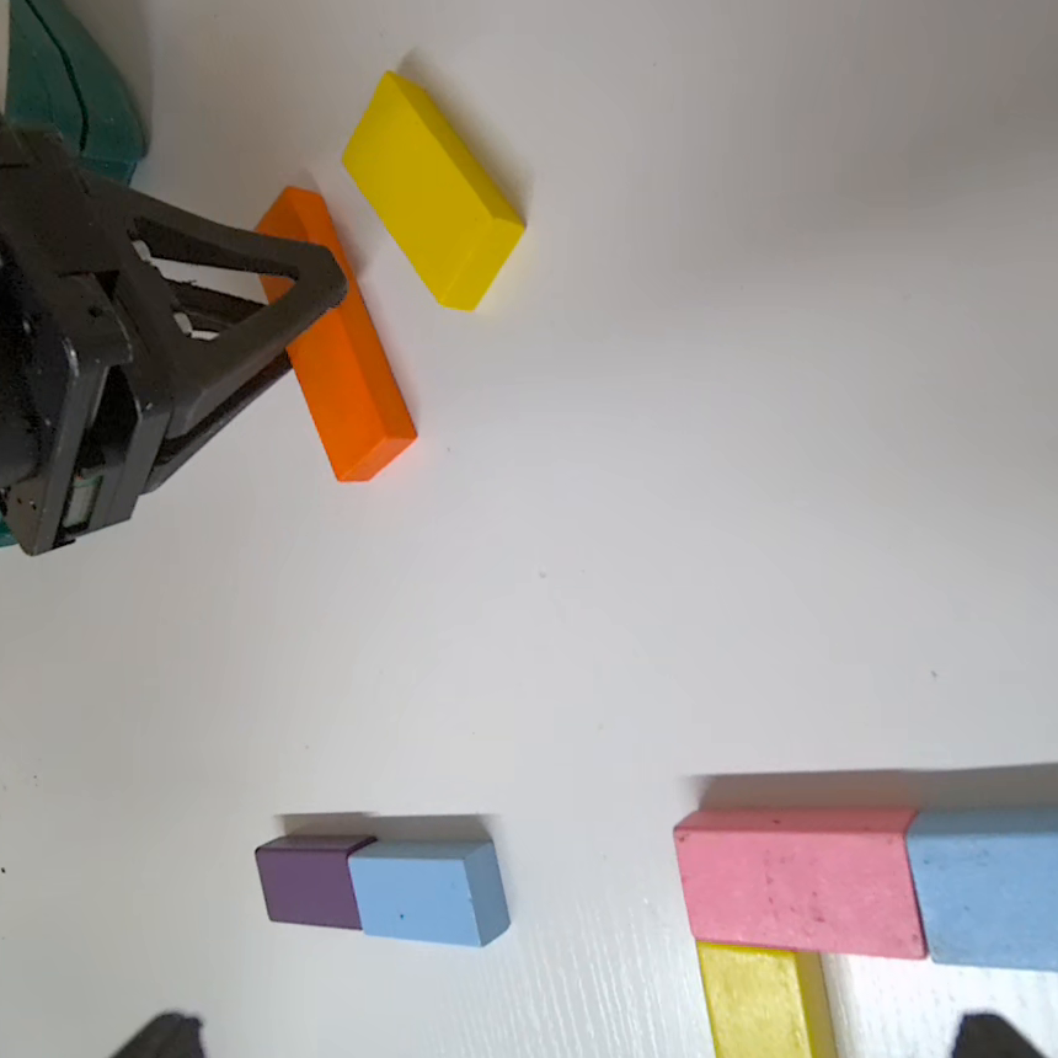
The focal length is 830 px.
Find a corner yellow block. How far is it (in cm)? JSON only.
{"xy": [434, 197], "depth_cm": 23.4}
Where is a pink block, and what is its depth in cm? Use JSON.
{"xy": [795, 879], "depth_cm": 19.8}
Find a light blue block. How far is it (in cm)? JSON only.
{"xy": [426, 883], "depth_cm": 27.2}
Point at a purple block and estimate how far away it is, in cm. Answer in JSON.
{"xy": [303, 864], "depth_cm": 30.8}
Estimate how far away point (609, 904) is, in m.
0.25
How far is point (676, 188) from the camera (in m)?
0.21
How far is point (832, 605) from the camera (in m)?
0.20
